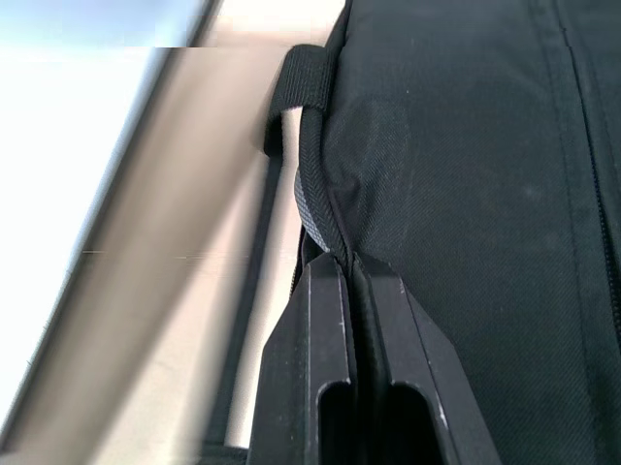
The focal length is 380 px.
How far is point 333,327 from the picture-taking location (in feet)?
0.218

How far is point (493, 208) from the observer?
4.41 inches

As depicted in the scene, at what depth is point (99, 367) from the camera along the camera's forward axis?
6.62 inches

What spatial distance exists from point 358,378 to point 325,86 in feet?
0.318

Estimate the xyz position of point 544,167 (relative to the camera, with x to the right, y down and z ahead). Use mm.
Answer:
(75, -20, 119)

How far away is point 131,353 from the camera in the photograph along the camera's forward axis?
169 millimetres

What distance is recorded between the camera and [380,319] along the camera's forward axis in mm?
68

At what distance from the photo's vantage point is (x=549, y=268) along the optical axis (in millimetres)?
102

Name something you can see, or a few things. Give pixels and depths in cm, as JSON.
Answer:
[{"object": "fabric", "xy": [466, 194], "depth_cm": 11.5}, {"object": "strap handle", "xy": [309, 194], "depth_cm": 10.3}]

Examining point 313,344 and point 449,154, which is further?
point 449,154

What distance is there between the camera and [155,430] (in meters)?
0.151

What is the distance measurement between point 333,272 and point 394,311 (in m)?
0.016

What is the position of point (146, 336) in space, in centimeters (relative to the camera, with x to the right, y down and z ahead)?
(-7.4, 4.8, 17.1)

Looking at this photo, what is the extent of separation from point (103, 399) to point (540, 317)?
17.0 centimetres

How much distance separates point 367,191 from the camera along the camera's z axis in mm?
113

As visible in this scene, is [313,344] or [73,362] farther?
[73,362]

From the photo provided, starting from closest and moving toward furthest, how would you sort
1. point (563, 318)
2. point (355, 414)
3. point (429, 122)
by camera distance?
point (355, 414), point (563, 318), point (429, 122)
